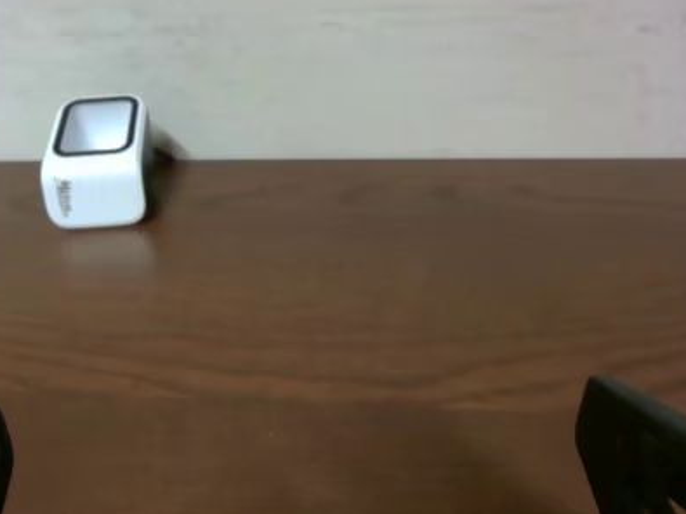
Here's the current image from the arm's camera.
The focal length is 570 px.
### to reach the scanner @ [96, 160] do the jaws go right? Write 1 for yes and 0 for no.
0

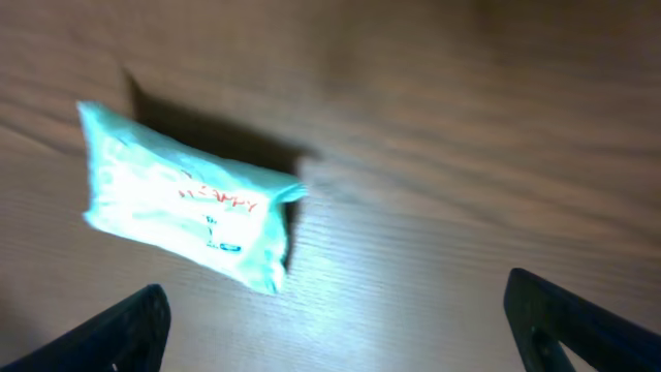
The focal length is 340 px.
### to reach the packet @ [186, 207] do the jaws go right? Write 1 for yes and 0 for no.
0

